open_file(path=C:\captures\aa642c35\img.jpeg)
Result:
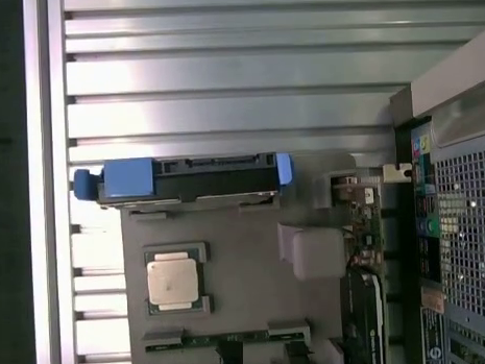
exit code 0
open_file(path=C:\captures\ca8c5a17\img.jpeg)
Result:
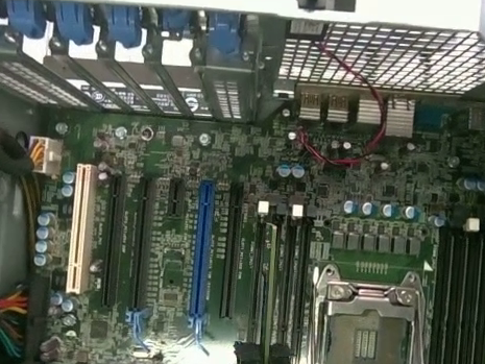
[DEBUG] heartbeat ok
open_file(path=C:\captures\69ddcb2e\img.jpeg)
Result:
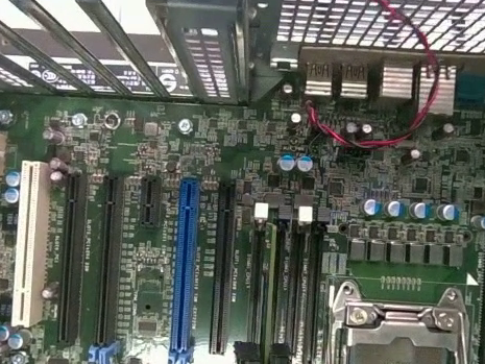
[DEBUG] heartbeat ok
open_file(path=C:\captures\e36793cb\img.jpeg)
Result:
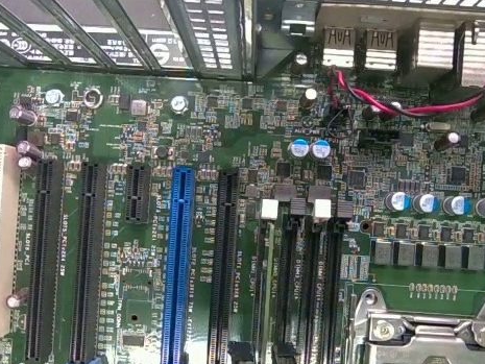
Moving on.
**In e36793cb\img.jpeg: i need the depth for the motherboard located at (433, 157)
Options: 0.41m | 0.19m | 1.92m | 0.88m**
0.19m

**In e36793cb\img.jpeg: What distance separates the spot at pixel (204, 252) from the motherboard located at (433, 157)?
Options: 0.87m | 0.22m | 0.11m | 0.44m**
0.11m

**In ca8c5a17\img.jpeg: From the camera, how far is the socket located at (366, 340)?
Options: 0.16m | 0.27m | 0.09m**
0.27m

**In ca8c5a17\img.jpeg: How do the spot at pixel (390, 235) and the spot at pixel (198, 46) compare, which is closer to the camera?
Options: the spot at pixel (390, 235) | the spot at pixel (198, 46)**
the spot at pixel (198, 46)

